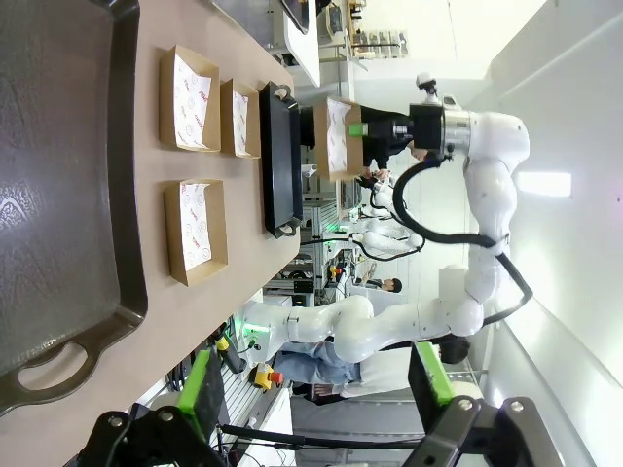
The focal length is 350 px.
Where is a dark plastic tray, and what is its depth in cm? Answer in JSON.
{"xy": [271, 116], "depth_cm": 85.5}
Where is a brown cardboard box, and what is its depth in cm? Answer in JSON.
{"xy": [201, 67], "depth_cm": 49.7}
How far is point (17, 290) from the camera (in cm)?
21.8
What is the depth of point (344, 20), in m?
3.293
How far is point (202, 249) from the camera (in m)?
0.549
